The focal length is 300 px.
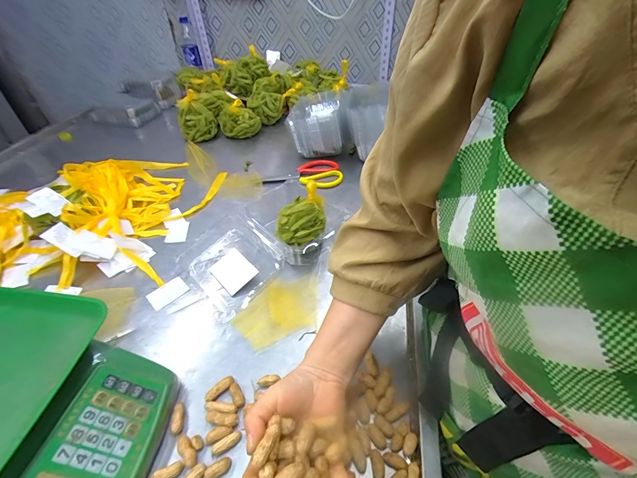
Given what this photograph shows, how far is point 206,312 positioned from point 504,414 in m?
0.409

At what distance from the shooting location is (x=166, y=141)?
96.7 cm

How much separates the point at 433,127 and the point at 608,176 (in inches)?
3.76

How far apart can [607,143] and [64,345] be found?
19.18 inches

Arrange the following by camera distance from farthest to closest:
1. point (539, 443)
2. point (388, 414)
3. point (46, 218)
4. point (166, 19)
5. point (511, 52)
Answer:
point (166, 19) > point (46, 218) > point (388, 414) > point (539, 443) > point (511, 52)

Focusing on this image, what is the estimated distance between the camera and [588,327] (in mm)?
136

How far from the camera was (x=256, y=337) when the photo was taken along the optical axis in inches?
17.98

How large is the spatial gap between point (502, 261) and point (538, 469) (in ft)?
0.677

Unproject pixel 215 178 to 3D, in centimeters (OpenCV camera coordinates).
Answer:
(-25.0, -14.6, 73.9)

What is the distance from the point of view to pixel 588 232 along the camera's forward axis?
0.388 feet

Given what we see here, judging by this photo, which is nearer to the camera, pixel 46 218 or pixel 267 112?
pixel 46 218

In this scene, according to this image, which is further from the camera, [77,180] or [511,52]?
[77,180]

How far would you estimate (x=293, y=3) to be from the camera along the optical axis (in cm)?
104.0

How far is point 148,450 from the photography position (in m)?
0.330

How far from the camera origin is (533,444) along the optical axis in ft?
0.772

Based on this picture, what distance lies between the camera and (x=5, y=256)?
1.764 ft

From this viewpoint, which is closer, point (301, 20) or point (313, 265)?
point (313, 265)

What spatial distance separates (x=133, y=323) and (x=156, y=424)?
18.1cm

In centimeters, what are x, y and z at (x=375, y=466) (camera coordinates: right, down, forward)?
(6.3, 25.0, 33.4)

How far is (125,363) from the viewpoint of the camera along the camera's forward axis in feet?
1.193

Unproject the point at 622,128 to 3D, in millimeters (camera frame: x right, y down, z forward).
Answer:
(147, -53, 147)

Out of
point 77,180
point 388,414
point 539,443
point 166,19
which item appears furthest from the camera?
point 166,19

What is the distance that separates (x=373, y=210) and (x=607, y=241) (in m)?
0.227
